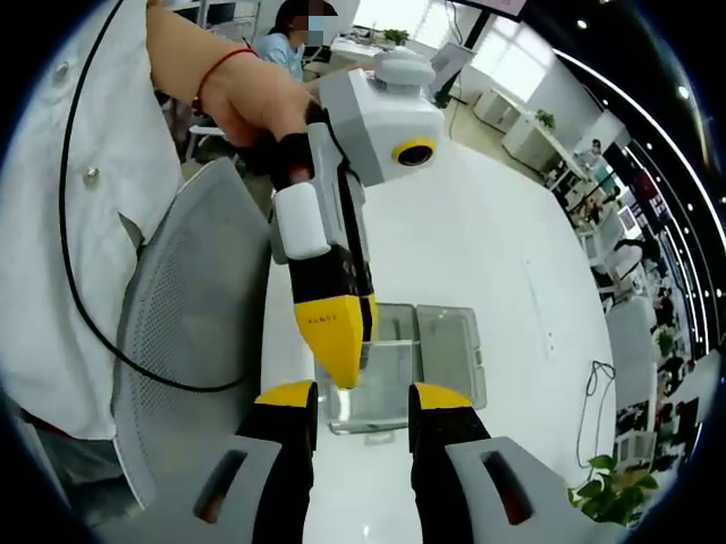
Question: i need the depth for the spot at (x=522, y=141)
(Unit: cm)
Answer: roughly 254.9 centimeters

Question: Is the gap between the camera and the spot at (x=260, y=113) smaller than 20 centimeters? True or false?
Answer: true

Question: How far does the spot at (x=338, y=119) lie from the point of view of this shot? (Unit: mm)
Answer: roughly 99 millimeters

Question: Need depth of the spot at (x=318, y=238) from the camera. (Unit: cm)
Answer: roughly 10.1 centimeters

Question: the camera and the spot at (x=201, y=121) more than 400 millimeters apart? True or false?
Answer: true

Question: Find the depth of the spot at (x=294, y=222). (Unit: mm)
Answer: roughly 101 millimeters

